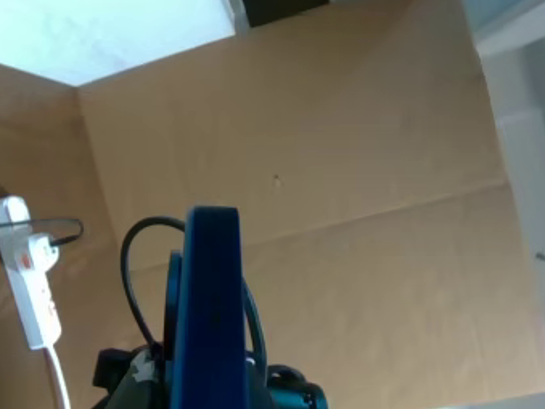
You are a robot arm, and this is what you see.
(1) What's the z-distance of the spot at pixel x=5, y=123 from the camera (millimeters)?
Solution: around 739 mm
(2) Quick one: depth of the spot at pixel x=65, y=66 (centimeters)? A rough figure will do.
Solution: around 89 cm
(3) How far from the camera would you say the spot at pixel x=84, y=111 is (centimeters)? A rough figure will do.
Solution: around 104 cm
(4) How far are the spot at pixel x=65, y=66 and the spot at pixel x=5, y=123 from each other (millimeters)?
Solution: around 194 mm
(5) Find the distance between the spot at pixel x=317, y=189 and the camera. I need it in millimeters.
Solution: around 1027 mm
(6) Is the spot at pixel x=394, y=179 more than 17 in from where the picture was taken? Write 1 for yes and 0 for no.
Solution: 1
